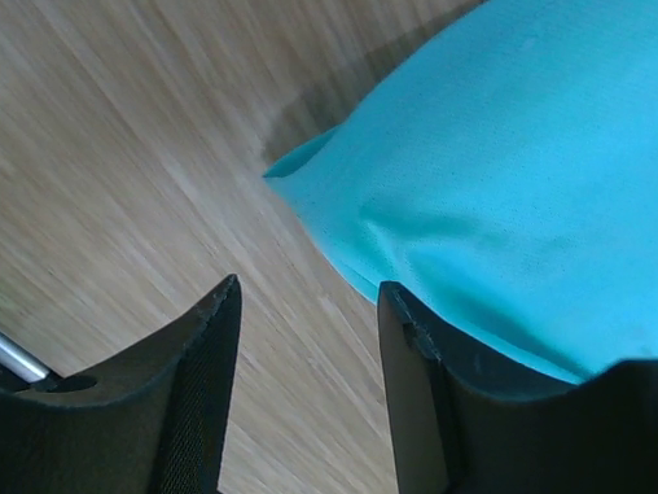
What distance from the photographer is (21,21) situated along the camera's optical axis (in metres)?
0.13

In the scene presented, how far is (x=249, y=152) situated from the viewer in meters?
0.16

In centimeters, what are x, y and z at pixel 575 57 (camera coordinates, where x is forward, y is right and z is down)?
(15.3, 7.5, -5.8)

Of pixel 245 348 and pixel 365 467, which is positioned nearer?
pixel 245 348

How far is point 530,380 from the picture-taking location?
0.08 m

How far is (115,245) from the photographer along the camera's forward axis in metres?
0.18

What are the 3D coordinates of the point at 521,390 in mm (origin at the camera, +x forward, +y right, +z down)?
(72, 27, 20)

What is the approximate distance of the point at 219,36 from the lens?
0.14 metres

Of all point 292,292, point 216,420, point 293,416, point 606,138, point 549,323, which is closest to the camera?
point 216,420

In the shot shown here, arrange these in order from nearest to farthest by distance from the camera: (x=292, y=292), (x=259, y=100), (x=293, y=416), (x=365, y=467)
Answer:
(x=259, y=100) < (x=292, y=292) < (x=293, y=416) < (x=365, y=467)

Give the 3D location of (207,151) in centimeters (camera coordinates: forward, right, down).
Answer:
(15.9, -3.8, -3.0)

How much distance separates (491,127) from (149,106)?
0.353 feet

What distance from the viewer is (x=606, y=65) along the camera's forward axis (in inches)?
6.14

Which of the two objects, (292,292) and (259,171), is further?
(292,292)

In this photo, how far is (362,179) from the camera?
17.0cm

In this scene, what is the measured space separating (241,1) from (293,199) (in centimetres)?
6.2

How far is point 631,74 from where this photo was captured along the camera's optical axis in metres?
0.16

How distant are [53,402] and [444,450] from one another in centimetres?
5.6

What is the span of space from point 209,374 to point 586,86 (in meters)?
0.14

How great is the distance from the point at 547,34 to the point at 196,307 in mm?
126

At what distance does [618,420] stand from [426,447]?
0.06 m

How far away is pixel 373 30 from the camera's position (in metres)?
0.14

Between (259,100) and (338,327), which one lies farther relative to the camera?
(338,327)
